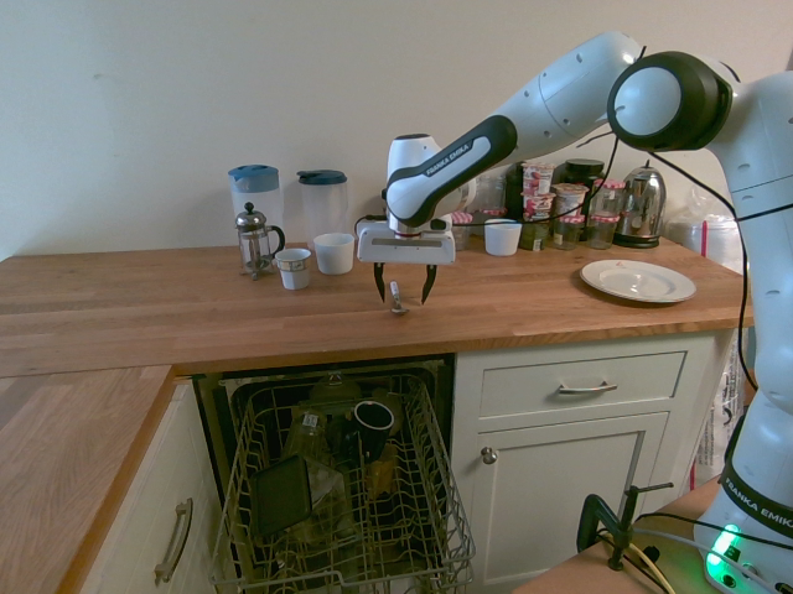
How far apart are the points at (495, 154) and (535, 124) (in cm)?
6.6
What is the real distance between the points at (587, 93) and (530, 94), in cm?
8.2
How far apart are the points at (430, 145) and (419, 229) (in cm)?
15.9
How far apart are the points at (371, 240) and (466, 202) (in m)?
0.217
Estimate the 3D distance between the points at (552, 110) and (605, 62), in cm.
8.3
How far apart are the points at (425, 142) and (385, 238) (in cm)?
20.5
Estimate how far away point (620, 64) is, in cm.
60.2
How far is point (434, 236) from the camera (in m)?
0.981
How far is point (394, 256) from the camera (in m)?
1.012
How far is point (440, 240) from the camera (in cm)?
99.4
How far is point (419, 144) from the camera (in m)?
0.884
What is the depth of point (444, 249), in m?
1.000
